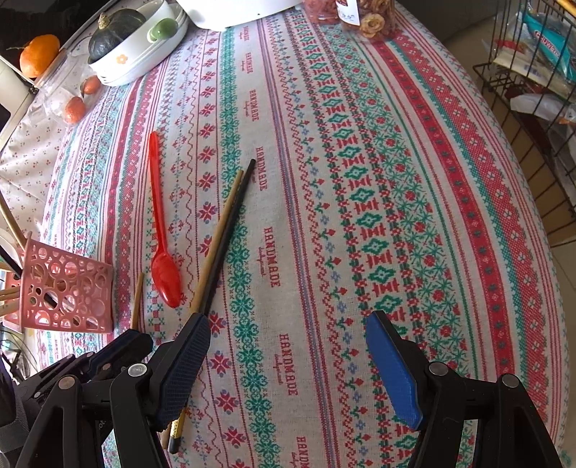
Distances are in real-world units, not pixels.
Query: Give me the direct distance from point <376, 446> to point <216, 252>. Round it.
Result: Just about 17 centimetres.
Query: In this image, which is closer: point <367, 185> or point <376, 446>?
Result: Pretty sure it's point <376, 446>.
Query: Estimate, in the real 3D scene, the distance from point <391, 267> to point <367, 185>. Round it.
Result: That's roughly 6 centimetres.
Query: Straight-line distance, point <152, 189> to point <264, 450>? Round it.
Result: Looks like 24 centimetres.
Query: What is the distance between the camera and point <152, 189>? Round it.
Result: The camera is 22 centimetres from point <152, 189>.
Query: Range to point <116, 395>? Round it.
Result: Looks like 6 centimetres.
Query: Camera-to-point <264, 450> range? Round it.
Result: I'd estimate 14 centimetres.
